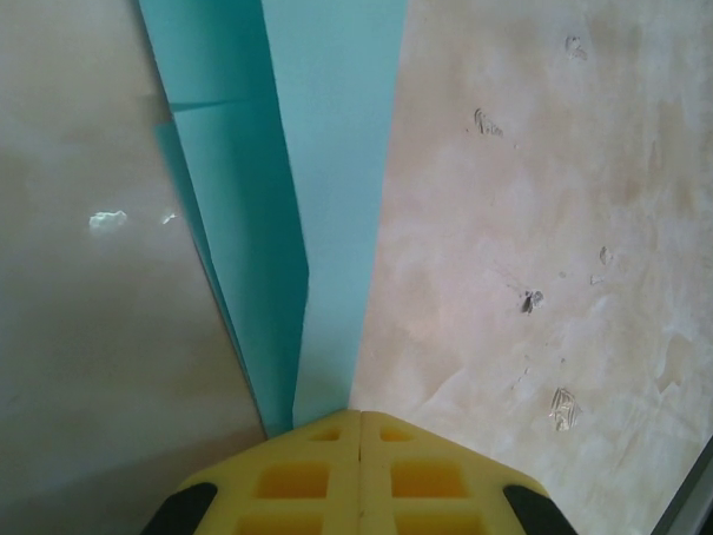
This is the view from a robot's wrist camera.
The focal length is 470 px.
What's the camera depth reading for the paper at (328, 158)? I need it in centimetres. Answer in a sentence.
The paper at (328, 158) lies at roughly 8.4 centimeters from the camera.

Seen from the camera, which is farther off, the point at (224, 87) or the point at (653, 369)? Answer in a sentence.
Comparing the point at (224, 87) with the point at (653, 369), the object at greater depth is the point at (653, 369).

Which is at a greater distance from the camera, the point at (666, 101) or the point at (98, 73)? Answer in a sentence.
Comparing the point at (666, 101) with the point at (98, 73), the object at greater depth is the point at (666, 101).

